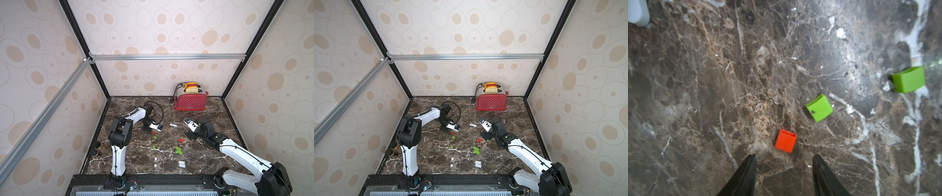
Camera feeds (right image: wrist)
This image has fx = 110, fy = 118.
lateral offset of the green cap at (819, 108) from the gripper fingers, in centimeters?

3.2 cm right.

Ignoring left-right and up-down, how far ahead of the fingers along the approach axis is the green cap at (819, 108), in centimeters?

2.1 cm.

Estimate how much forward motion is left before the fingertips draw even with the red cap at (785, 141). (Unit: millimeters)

15 mm.

